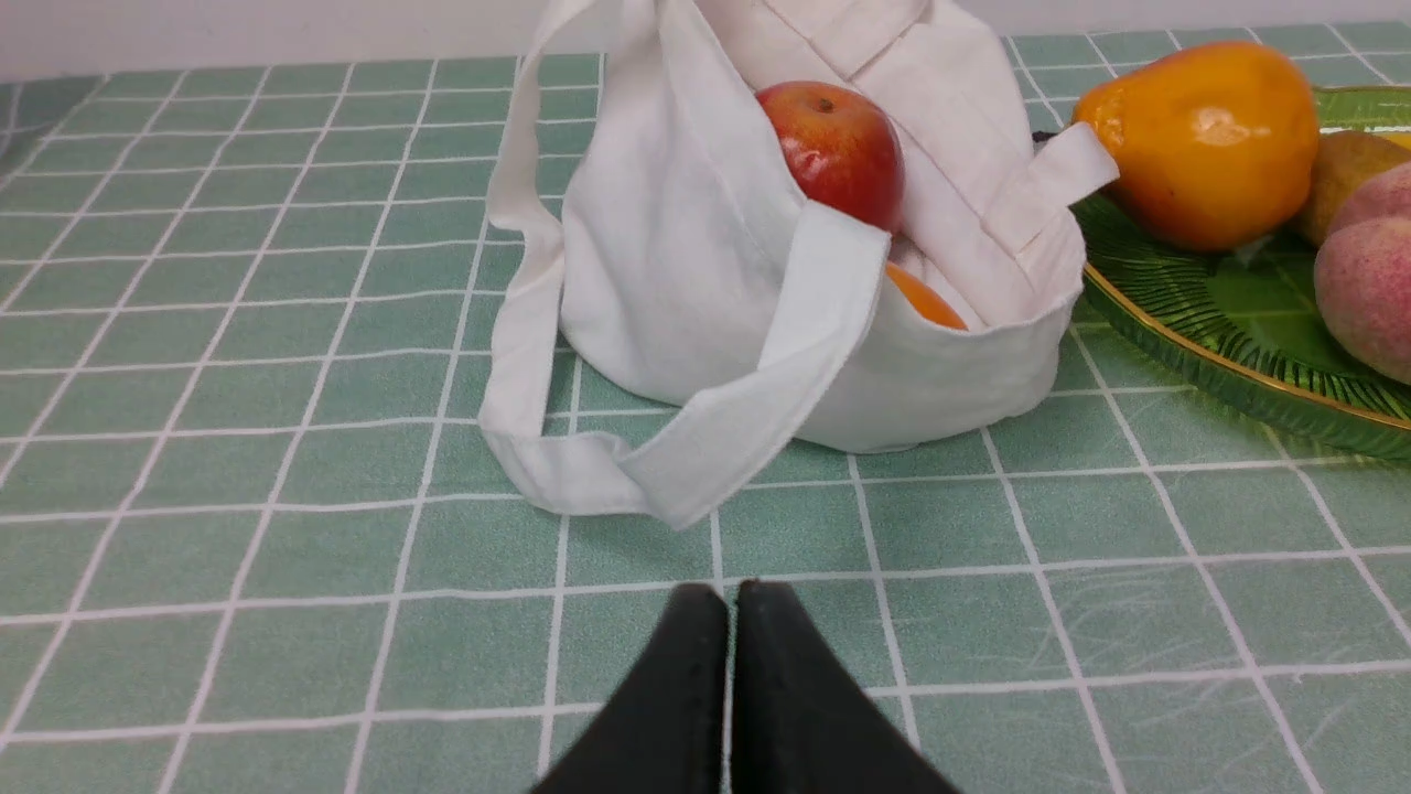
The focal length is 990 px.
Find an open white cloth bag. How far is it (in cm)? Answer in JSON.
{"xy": [684, 264], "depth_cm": 29.7}
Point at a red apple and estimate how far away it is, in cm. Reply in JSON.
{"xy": [836, 150], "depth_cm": 34.3}
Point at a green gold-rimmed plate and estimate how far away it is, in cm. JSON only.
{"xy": [1235, 332], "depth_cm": 37.5}
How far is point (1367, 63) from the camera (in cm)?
56.1
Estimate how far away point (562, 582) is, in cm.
29.3
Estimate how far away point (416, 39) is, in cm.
56.8
